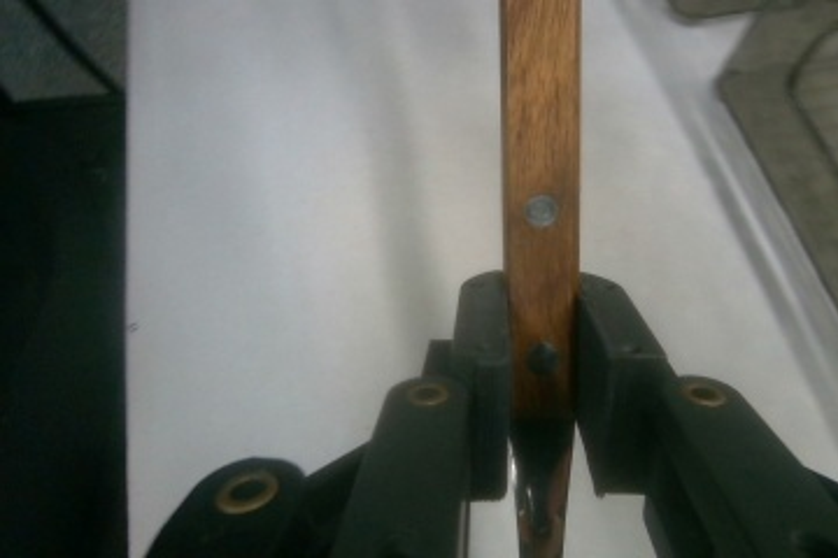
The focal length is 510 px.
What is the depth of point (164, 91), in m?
0.196
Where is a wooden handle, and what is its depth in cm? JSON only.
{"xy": [524, 68], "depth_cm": 7.9}
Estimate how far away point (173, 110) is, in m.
0.194
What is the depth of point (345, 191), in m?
0.187
